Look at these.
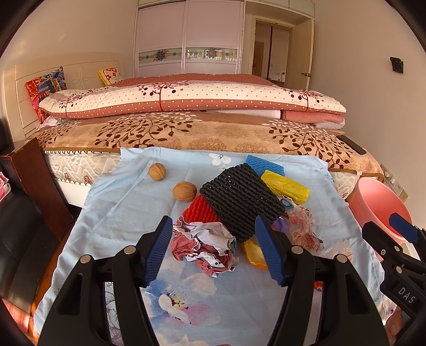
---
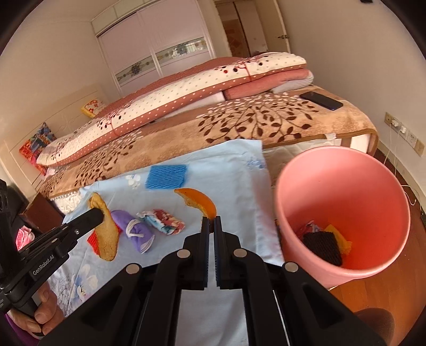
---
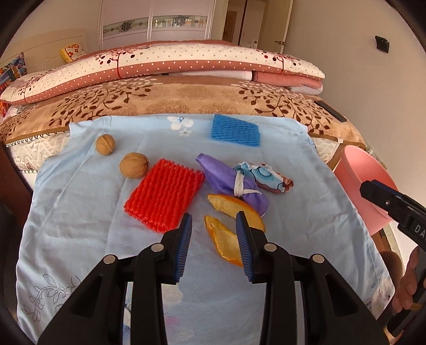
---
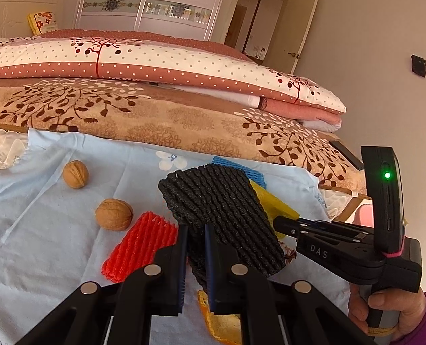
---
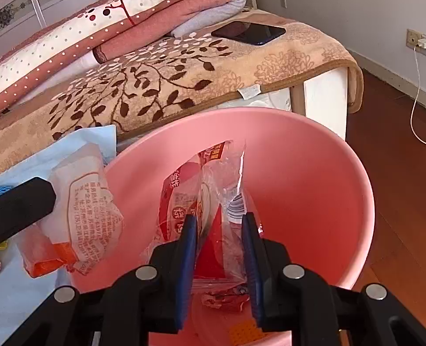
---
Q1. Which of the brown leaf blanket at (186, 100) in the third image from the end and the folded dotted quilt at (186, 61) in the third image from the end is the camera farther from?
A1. the folded dotted quilt

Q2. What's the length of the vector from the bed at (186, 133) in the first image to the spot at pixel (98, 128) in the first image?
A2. 38.7 centimeters

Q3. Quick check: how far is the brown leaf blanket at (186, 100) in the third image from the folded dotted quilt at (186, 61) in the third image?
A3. 22.1 centimeters

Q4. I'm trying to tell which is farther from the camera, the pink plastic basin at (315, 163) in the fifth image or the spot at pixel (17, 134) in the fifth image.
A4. the spot at pixel (17, 134) in the fifth image

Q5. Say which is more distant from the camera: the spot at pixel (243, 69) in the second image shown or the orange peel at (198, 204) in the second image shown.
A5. the spot at pixel (243, 69) in the second image shown

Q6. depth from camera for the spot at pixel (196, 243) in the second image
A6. 8.8 centimeters

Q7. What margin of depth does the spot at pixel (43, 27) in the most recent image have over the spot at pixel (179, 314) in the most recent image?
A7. 187.7 centimeters

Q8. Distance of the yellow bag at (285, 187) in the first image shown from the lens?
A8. 27.2 centimeters

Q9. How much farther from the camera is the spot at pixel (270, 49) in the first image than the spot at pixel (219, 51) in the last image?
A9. 207.6 centimeters

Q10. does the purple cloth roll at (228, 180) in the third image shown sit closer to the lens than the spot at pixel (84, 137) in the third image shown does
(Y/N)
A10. Y

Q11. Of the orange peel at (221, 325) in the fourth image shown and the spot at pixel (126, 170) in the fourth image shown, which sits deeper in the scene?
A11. the spot at pixel (126, 170) in the fourth image shown

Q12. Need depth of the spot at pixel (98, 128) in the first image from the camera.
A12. 51.7 centimeters

